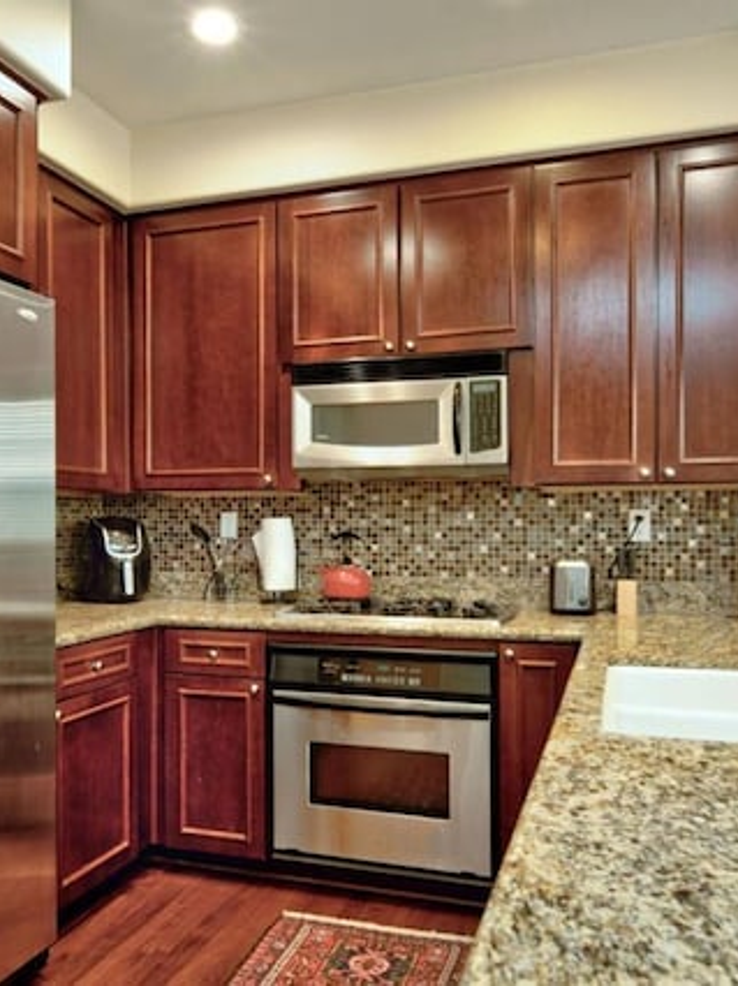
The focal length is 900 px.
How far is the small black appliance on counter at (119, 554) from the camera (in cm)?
326.8
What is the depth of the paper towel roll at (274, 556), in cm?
332.6
